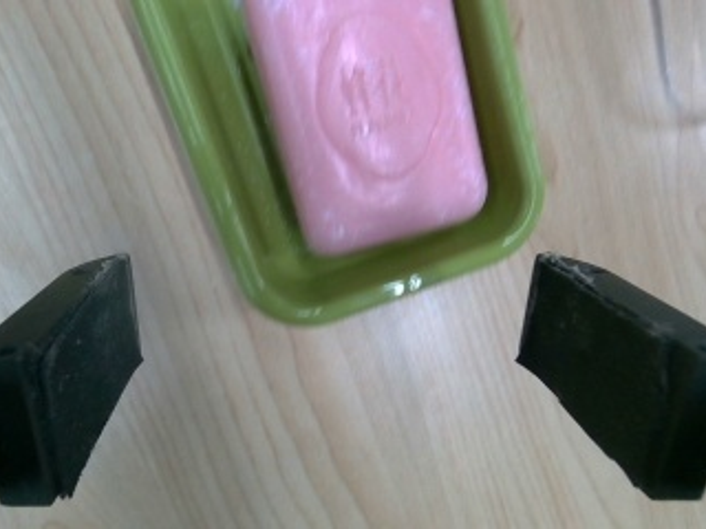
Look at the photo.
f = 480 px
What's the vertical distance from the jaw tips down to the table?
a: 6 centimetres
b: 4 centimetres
a

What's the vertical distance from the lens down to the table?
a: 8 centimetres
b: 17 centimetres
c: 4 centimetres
b

